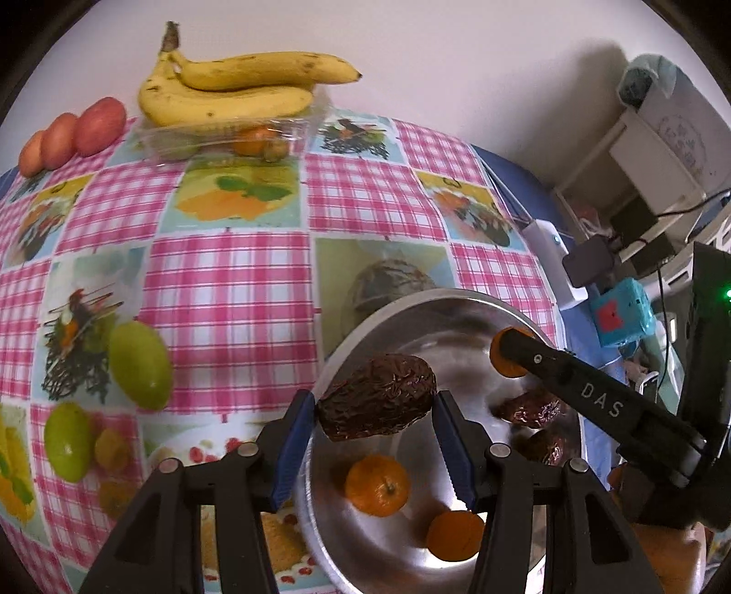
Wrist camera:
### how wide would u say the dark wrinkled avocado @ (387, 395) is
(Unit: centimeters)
To fit around the dark wrinkled avocado @ (387, 395), the fingers should spread 3.3 cm.

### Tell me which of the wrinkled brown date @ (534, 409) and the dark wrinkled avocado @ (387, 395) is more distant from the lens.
Between the wrinkled brown date @ (534, 409) and the dark wrinkled avocado @ (387, 395), the greater distance from the camera belongs to the wrinkled brown date.

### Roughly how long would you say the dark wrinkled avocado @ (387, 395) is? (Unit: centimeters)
Tip to tip, the dark wrinkled avocado @ (387, 395) measures about 5.5 cm.

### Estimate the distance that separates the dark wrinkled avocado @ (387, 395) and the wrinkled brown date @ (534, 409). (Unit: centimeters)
Measured in 3D, the distance from the dark wrinkled avocado @ (387, 395) to the wrinkled brown date @ (534, 409) is 14.5 cm.

